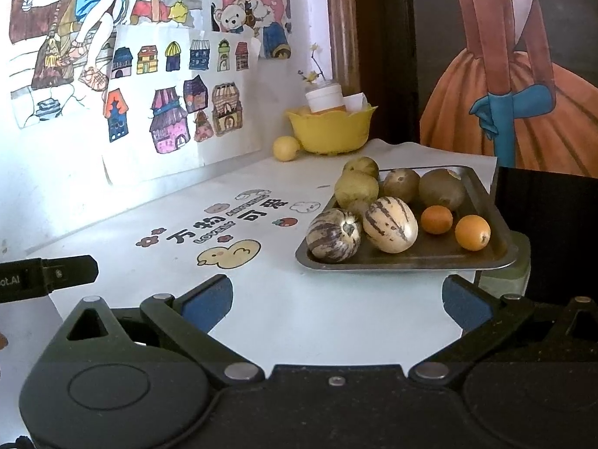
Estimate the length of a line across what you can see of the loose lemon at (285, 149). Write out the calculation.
Actual span ≈ 6.2 cm
Opposite edges: (272, 149), (301, 149)
Span in pixels = 301 - 272 = 29 px
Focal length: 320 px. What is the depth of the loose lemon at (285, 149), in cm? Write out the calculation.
Depth = focal length · actual span / span in pixels = 320 · 6.2 / 29 = 68.4 cm
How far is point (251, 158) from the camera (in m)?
0.682
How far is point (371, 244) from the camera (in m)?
0.322
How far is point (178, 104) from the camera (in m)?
0.499
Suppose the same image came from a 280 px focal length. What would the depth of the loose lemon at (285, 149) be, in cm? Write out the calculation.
Depth = focal length · actual span / span in pixels = 280 · 6.2 / 29 = 59.9 cm
